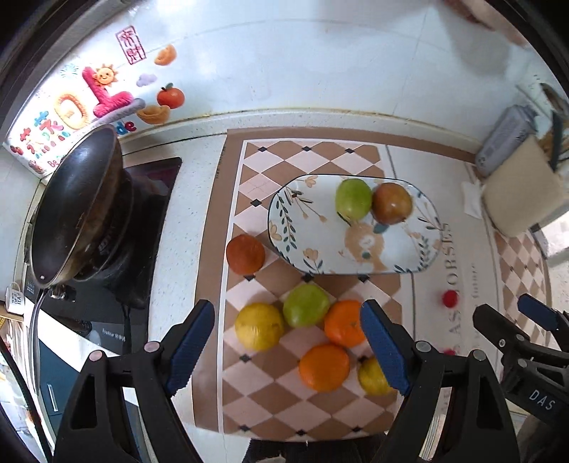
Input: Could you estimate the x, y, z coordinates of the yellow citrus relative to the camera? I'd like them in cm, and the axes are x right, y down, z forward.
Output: -3.0, 9.6, 23.4
